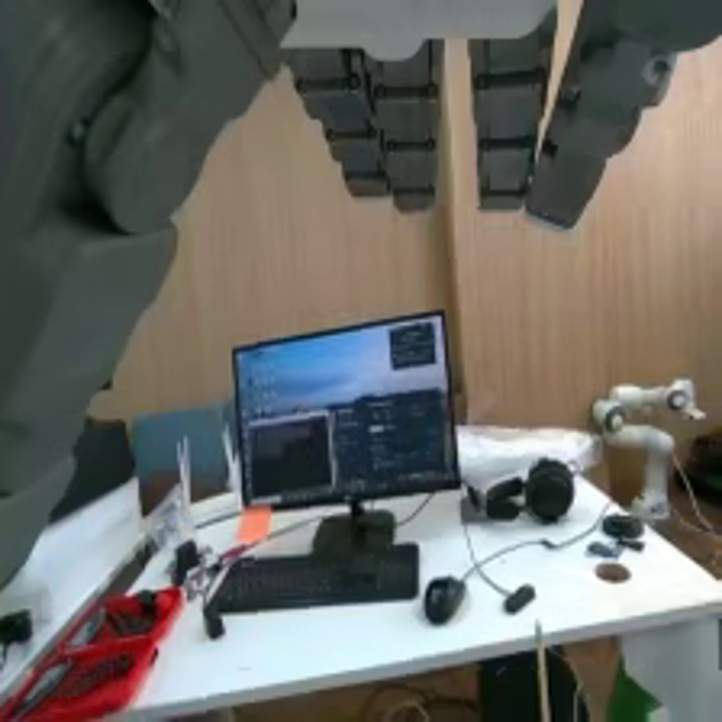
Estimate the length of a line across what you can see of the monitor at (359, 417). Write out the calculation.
Actual size: about 52.7 cm
Edge pixels: (241, 428), (449, 409)
Size in the image = sqrt((449 - 241)^2 + (428 - 409)^2) = 209 px
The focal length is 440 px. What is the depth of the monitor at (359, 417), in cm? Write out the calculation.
Depth = focal length * actual size / size in the image = 440 * 52.7 / 209 = 110.9 cm
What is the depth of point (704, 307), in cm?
270.1
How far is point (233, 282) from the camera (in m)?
2.736
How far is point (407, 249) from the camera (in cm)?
276.0
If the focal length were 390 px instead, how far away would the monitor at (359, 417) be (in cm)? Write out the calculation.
Depth = focal length * actual size / size in the image = 390 * 52.7 / 209 = 98.3 cm
